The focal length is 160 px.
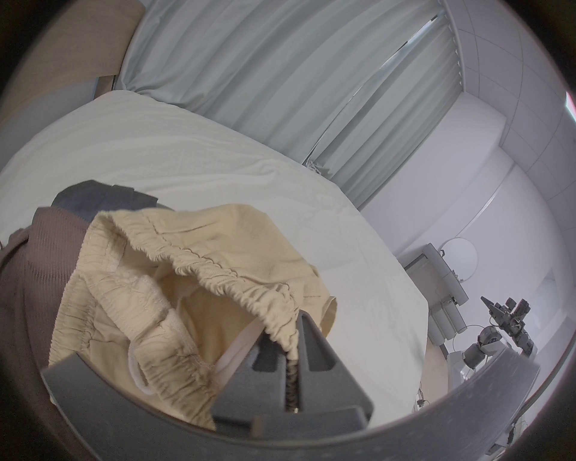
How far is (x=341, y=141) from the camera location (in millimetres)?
1213

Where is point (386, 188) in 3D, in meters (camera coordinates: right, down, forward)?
(1.407, -0.595, 1.955)

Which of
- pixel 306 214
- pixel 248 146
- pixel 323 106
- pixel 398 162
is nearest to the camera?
pixel 306 214

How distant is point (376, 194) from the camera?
205.2 cm

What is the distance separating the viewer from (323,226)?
0.558m

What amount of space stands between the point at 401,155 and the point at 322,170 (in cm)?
121.1

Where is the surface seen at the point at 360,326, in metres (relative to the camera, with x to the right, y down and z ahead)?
(0.170, 0.224, 0.310)

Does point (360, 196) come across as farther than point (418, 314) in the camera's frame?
Yes

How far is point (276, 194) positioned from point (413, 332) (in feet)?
2.481

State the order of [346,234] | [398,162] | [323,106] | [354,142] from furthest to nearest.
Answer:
[398,162] → [354,142] → [323,106] → [346,234]

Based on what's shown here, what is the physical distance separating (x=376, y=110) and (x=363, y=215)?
4.835 feet

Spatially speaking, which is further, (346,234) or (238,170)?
(346,234)

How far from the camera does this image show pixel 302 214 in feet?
1.715

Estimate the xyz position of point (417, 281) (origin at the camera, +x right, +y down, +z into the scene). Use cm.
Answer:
(215.6, 84.8, 204.3)

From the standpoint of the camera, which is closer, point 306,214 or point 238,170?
point 238,170

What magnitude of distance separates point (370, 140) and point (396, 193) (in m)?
0.972

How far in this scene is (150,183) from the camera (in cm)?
21.8

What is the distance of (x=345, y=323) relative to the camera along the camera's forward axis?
29.1 centimetres

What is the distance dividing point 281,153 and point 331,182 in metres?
0.630

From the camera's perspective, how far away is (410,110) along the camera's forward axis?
1098mm

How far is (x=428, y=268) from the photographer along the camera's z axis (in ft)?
6.333

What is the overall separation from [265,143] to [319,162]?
550 mm

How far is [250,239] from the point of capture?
18.8 cm
